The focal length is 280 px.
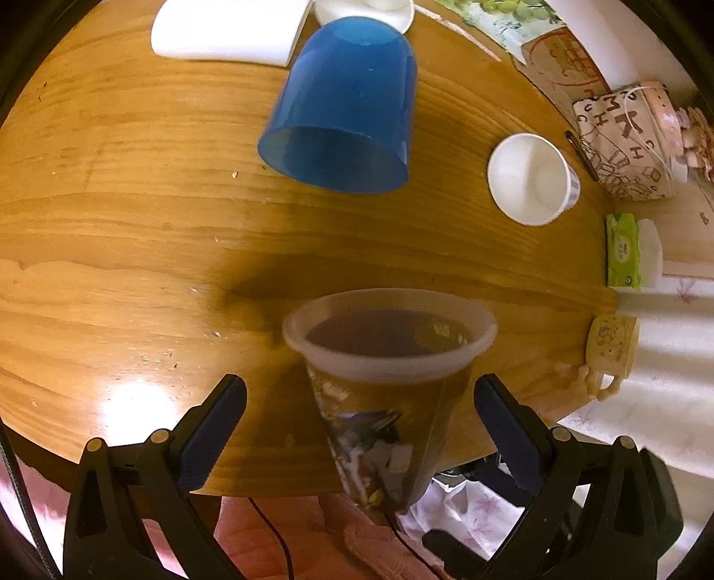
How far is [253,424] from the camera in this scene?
14.5 cm

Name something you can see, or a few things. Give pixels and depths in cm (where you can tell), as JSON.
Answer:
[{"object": "blue cup", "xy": [343, 106], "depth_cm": 9.1}, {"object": "yellow mug", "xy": [612, 352]}, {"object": "printed brown paper cup", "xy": [383, 401]}, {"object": "patterned pouch", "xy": [625, 142]}, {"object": "white block", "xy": [227, 31]}, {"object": "green packet", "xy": [622, 249]}]

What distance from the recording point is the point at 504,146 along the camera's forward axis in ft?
0.583

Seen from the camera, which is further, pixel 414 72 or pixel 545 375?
pixel 545 375

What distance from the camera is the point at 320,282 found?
0.154 metres

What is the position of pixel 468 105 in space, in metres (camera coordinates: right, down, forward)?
(0.100, -0.174, 0.189)

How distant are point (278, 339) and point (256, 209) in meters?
0.073

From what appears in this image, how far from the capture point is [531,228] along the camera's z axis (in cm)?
22.7

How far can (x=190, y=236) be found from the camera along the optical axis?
125mm

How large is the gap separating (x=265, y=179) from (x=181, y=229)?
55mm

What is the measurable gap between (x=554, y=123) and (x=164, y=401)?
0.514m

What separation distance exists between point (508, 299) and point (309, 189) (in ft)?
0.611

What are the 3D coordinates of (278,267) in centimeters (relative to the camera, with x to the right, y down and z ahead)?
(-4.3, -1.7, 14.4)

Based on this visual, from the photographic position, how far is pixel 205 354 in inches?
5.21

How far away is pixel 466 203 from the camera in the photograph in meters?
0.190

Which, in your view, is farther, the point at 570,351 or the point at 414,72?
the point at 570,351

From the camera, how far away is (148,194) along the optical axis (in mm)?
111

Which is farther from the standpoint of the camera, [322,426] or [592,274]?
[592,274]
